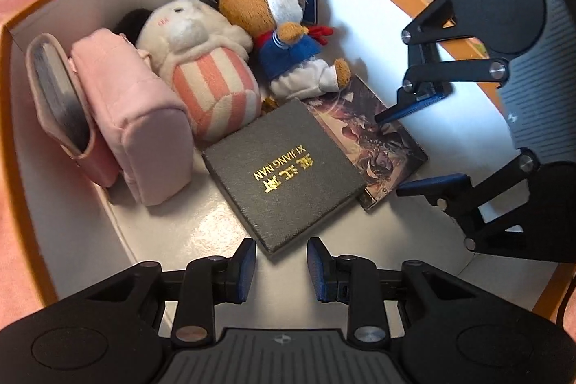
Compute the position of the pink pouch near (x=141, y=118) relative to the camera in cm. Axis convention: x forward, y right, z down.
12.8, -6.4, -2.5
